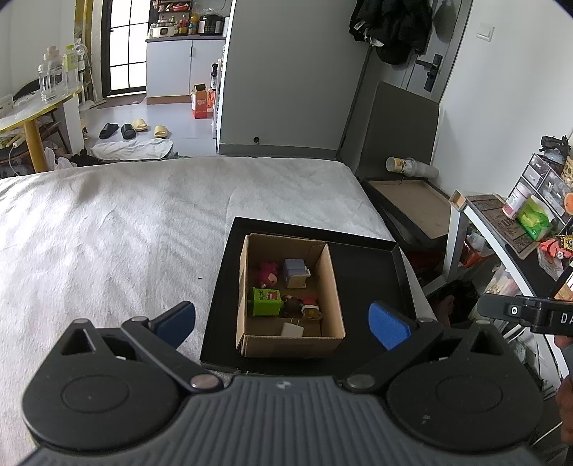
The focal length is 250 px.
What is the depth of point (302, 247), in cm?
47.9
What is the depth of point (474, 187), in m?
1.08
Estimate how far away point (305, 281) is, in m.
0.47
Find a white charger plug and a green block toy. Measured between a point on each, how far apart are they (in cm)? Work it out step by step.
White charger plug: pixel (292, 329), depth: about 40.0 cm
Green block toy: pixel (266, 302), depth: about 40.7 cm
Gap across the image: about 6.1 cm
Depth gap = 40.7 - 40.0 = 0.7 cm
Total distance = sqrt(gap across the image^2 + depth gap^2) = sqrt(6.1^2 + 0.7^2) = 6.1 cm
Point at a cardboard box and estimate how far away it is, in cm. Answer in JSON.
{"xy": [331, 283], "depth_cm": 42.2}
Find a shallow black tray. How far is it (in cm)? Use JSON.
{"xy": [372, 265], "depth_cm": 58.2}
